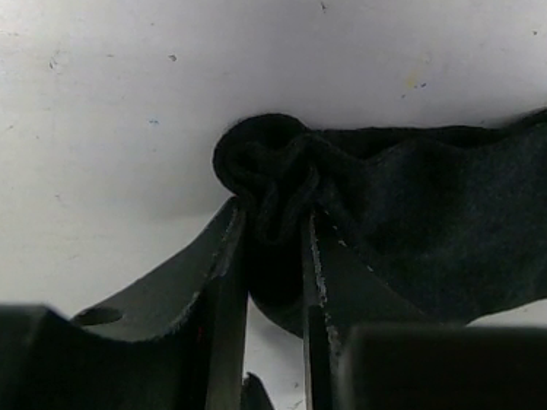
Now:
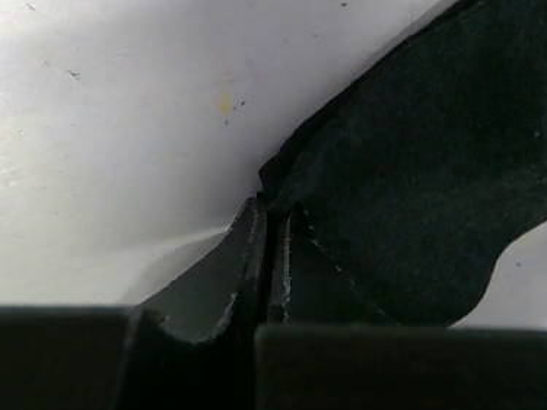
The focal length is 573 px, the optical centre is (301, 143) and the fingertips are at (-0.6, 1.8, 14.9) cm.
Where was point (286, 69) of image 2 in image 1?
[468, 69]
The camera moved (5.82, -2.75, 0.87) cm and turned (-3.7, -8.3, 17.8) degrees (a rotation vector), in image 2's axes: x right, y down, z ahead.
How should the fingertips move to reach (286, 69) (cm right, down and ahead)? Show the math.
In image 1: (468, 69)
Lens distortion: small
With the camera's turn undone = (468, 69) rotated by (3.7, 8.3, -17.8) degrees = (525, -38)
Parallax in x = 525 - 286 = 239 px
Pixels from centre = 525 - 301 = 224 px
Depth = (focal length * move right - pixels from centre * move ahead) / parallax = (573 * 5.82 - 224 * 0.87) / 239 = (3334.86 - 194.88) / 239 = 3139.98 / 239 = 13.1 cm
Right of the camera = (x - centre x) * depth / focal length = (286 - 301) * 13.1 / 573 = -0.3 cm
Down from the camera = (y - centre y) * depth / focal length = (69 - 143) * 13.1 / 573 = -1.7 cm
Offset = (right, down, depth) - fingertips = (-0.3, -1.7, 13.1) - (-0.6, 1.8, 14.9) = (0.3, -3.5, -1.8) cm
Between the fingers? no
